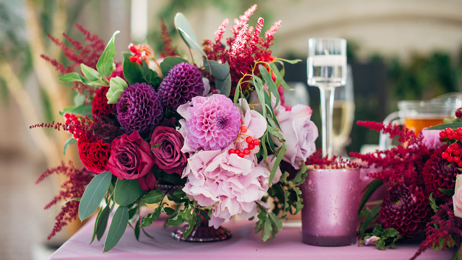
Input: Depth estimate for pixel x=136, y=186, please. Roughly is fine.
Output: ~0.74 metres
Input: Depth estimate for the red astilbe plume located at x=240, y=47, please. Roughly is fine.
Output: ~0.72 metres
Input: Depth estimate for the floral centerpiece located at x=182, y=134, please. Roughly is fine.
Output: ~0.71 metres
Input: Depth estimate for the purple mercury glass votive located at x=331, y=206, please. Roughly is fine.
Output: ~0.75 metres
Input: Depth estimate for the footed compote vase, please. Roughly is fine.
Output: ~0.81 metres
